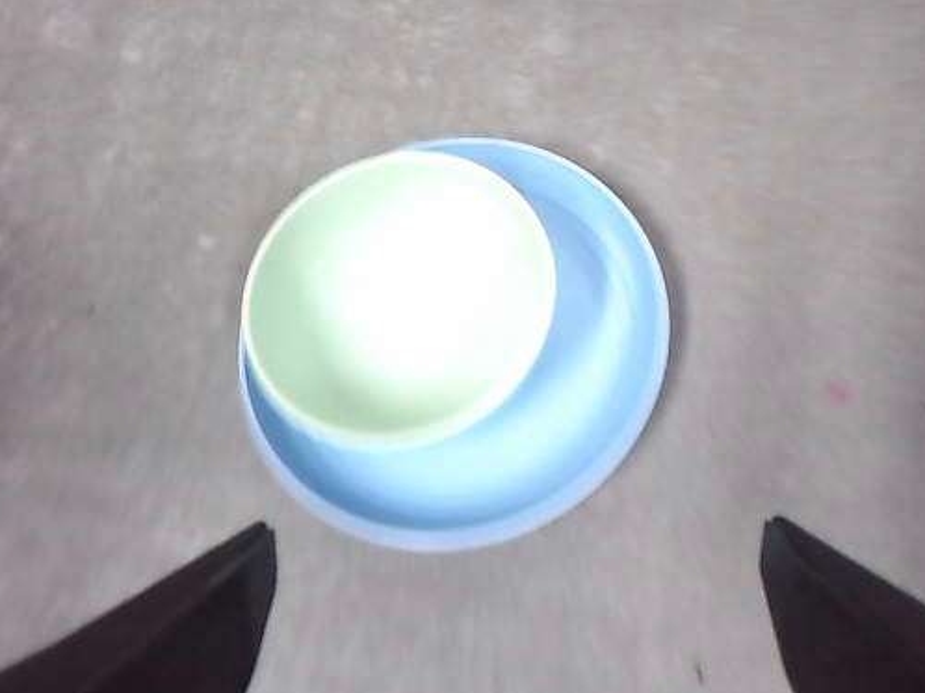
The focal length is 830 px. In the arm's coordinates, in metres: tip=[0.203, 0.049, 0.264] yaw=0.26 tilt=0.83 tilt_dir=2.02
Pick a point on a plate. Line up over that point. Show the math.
Plate: pixel (587, 387)
Spot straight below the gripper: (638, 675)
Gap right in the image: about -0.016 m
Gap up in the image: about 0.124 m
Image right, in the arm's axes = (cos(yaw), sin(yaw)) = (cos(0.26), sin(0.26)) = (0.966, 0.257)
Image up, in the arm's axes = (-sin(yaw), cos(yaw)) = (-0.257, 0.966)
Move = gap right * image right + gap up * image up = -0.016 * (0.966, 0.257) + 0.124 * (-0.257, 0.966) = (-0.047, 0.116) m
New position = tip + move = (0.203, 0.049) + (-0.047, 0.116) = (0.156, 0.165) m
Distance to move = sqrt((-0.047)^2 + 0.116^2) = 0.125 m
Already lined up (within 0.02 m)? 0.125 >= 0.02, so no
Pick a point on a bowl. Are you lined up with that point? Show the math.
Bowl: pixel (398, 296)
Spot straight below the gripper: (638, 675)
Gap right in the image: about -0.110 m
Gap up in the image: about 0.178 m
Image right, in the arm's axes = (cos(yaw), sin(yaw)) = (cos(0.26), sin(0.26)) = (0.966, 0.257)
Image up, in the arm's axes = (-sin(yaw), cos(yaw)) = (-0.257, 0.966)
Move = gap right * image right + gap up * image up = -0.110 * (0.966, 0.257) + 0.178 * (-0.257, 0.966) = (-0.152, 0.144) m
New position = tip + move = (0.203, 0.049) + (-0.152, 0.144) = (0.051, 0.193) m
Distance to move = sqrt((-0.152)^2 + 0.144^2) = 0.209 m
Lined up (within 0.02 m)? 0.209 >= 0.02, so no
